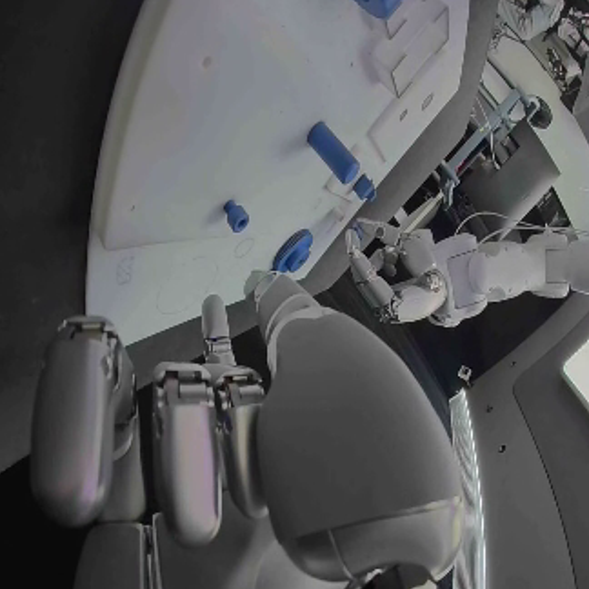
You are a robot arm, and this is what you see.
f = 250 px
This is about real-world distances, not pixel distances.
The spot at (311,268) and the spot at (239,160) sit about 34.1 cm from each other.
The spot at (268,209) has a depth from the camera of 19.3 cm.
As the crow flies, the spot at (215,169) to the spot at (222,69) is 4.3 cm.
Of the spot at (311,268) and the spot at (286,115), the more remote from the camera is the spot at (311,268).
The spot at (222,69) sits 8.2 cm from the camera.
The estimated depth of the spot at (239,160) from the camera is 12.6 cm.
